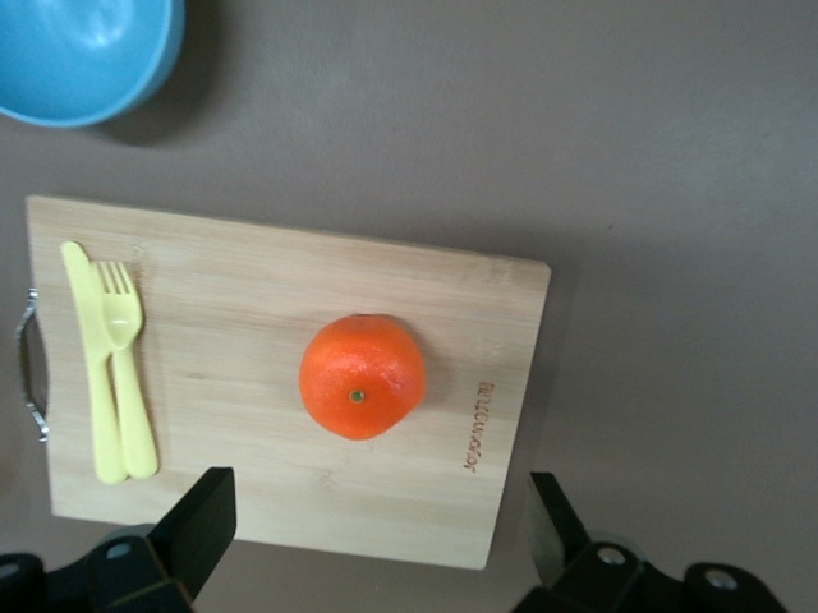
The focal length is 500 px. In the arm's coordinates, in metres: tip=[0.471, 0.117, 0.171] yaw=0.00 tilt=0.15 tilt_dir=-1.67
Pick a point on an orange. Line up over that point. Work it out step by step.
Orange: pixel (362, 377)
Going straight down, the gripper lands at: (397, 371)
Offset right in the picture ≈ -0.020 m
Offset up in the picture ≈ -0.001 m
Picture right, in the arm's axes = (cos(yaw), sin(yaw)) = (cos(0.00), sin(0.00)) = (1.000, 0.000)
Picture up, in the arm's axes = (-sin(yaw), cos(yaw)) = (0.000, 1.000)
Move = offset right × picture right + offset up × picture up = -0.020 × (1.000, 0.000) + (-0.001) × (0.000, 1.000) = (-0.020, -0.001) m
New position = tip + move = (0.471, 0.117) + (-0.020, -0.001) = (0.451, 0.116) m
Distance to move = √((-0.020)² + (-0.001)²) = 0.02002 m
Lined up to begin with (within 0.02 m)? 0.02002 ≥ 0.02, so no
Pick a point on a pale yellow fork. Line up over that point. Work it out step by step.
Pale yellow fork: pixel (120, 299)
Going straight down, the gripper lands at: (397, 371)
Offset right in the picture ≈ -0.180 m
Offset up in the picture ≈ 0.036 m
Picture right, in the arm's axes = (cos(yaw), sin(yaw)) = (cos(0.00), sin(0.00)) = (1.000, 0.000)
Picture up, in the arm's axes = (-sin(yaw), cos(yaw)) = (0.000, 1.000)
Move = offset right × picture right + offset up × picture up = -0.180 × (1.000, 0.000) + 0.036 × (0.000, 1.000) = (-0.180, 0.036) m
New position = tip + move = (0.471, 0.117) + (-0.180, 0.036) = (0.291, 0.153) m
Distance to move = √((-0.180)² + 0.036²) = 0.184 m
Lined up to begin with (within 0.02 m)? 0.184 ≥ 0.02, so no
